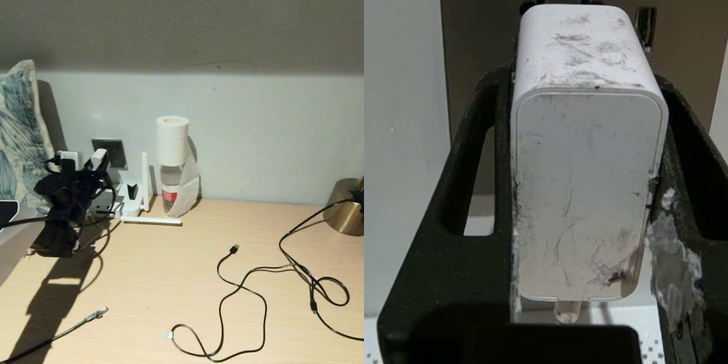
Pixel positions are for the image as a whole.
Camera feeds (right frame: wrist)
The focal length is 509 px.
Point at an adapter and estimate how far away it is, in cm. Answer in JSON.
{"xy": [587, 170], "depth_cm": 9.9}
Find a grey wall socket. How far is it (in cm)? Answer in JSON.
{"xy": [704, 21], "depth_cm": 15.8}
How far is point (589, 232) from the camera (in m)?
0.107
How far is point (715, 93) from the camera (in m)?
0.170
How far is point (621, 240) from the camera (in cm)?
10.8
